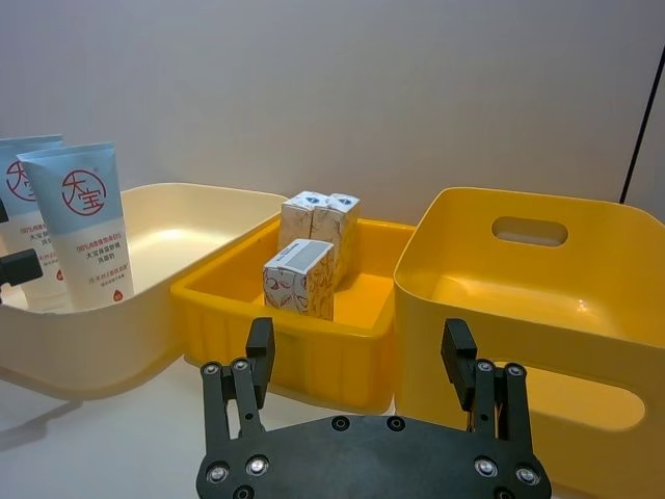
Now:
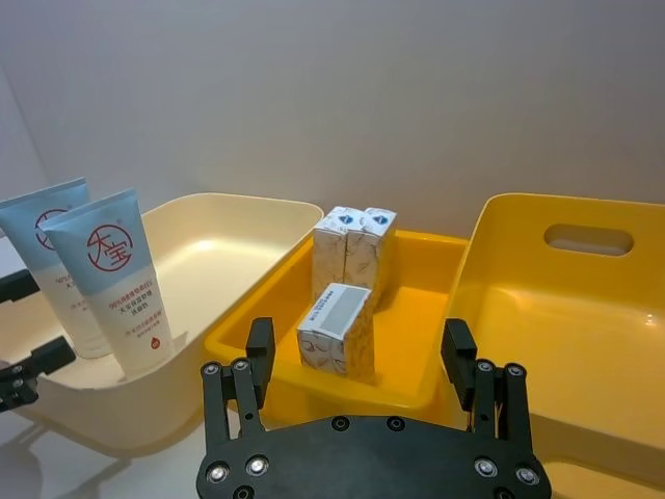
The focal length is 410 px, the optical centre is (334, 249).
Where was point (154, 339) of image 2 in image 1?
[117, 291]
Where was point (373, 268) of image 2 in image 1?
[336, 244]
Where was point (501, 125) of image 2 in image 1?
[455, 124]
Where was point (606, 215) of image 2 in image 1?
[544, 209]
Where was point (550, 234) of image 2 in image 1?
[497, 226]
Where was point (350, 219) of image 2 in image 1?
[316, 200]
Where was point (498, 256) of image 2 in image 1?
[450, 246]
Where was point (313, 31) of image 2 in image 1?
[292, 32]
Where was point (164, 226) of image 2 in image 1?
[132, 209]
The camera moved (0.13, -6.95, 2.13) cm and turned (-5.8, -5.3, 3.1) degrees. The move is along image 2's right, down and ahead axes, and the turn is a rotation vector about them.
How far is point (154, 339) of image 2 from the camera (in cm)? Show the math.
Same point in image 1: (117, 291)
Lens distortion: small
Corrected for the turn = (117, 291) rotated by (5.8, 5.3, -3.1) degrees = (166, 259)
Disparity in y = 259 − 339 = -80 px
Pixels from centre = 259 − 249 = 10 px
Depth = (focal length × move down − pixels from centre × move ahead) / disparity = (410 × (-6.95) − 10 × 2.13) / (-80) = (-2849.5 − 21.3) / (-80) = -2870.8 / (-80) = 35.9 cm
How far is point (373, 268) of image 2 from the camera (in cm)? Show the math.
Same point in image 1: (336, 244)
Lens distortion: small
Corrected for the turn = (336, 244) rotated by (5.8, 5.3, -3.1) degrees = (373, 201)
Disparity in y = 201 − 268 = -67 px
Pixels from centre = 201 − 249 = -48 px
Depth = (focal length × move down − pixels from centre × move ahead) / disparity = (410 × (-6.95) − (-48) × 2.13) / (-67) = (-2849.5 − (-102.24)) / (-67) = -2747.26 / (-67) = 41.0 cm
